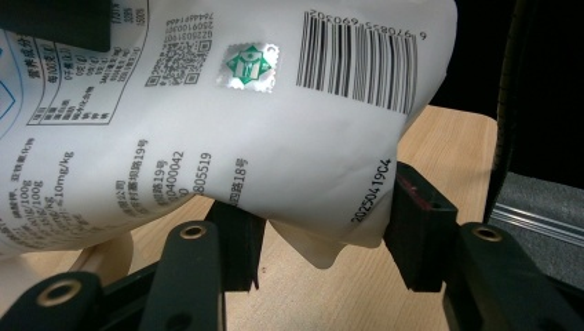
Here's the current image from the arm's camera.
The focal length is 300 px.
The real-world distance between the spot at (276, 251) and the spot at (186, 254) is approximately 15 cm.
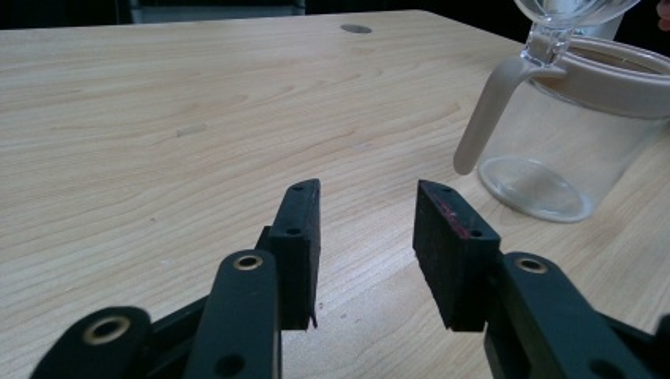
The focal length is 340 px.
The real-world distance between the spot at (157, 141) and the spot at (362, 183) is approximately 14 cm.
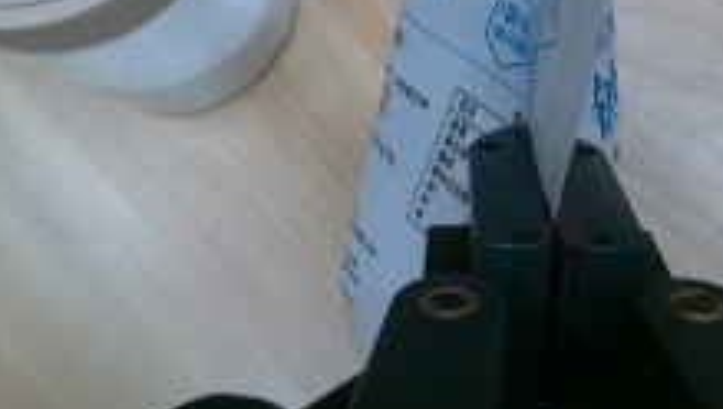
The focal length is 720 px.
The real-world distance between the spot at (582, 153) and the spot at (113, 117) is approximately 18 cm.
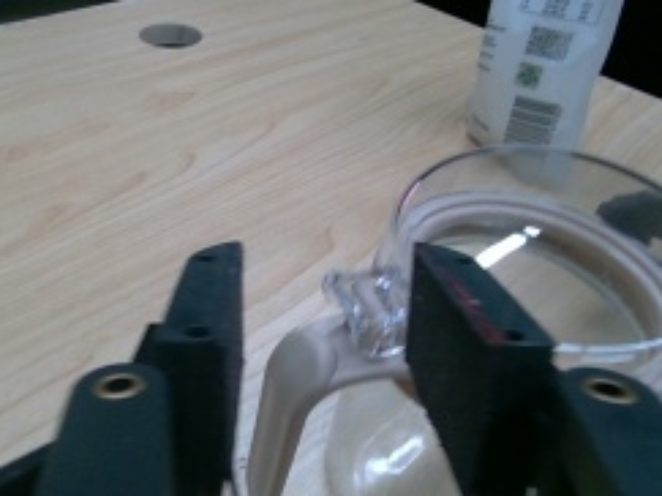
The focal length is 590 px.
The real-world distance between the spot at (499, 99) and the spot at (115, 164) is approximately 22 cm.
